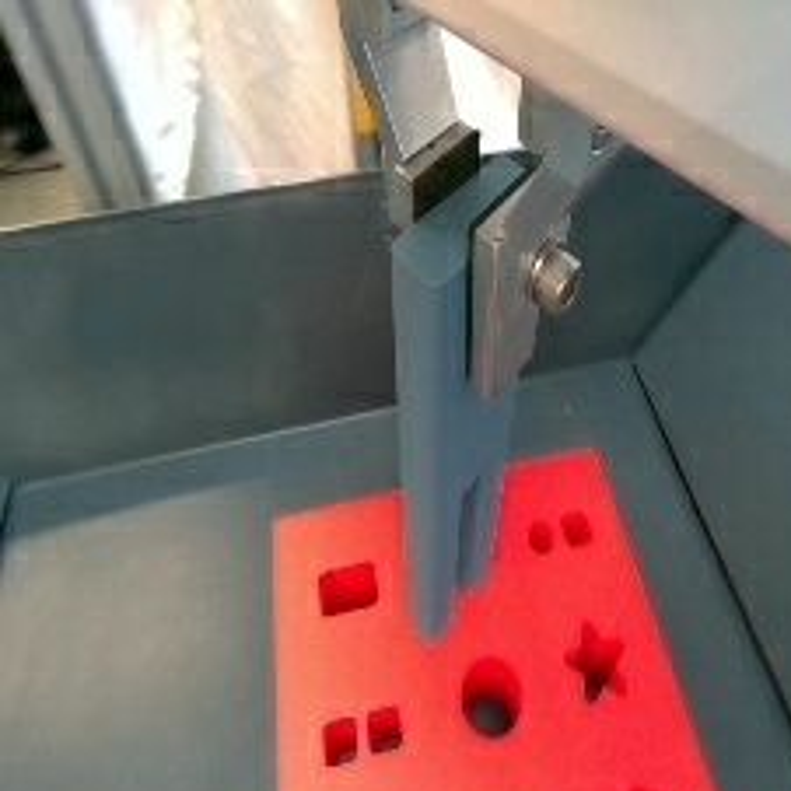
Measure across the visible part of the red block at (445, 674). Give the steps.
Physical span ≈ 22.8 cm
Edges: (278, 677), (670, 670)
Span in the image = √((670 − 278)² + (677 − 670)²) = 392 px
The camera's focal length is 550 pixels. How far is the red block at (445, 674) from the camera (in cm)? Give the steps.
Distance = focal length × physical span / span in the image = 550 × 22.8 / 392 = 32.0 cm
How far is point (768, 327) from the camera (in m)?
0.404
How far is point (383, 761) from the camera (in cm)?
29.5
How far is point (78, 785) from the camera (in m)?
0.333
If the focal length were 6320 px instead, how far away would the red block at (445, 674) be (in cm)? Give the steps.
Distance = focal length × physical span / span in the image = 6320 × 22.8 / 392 = 367.6 cm
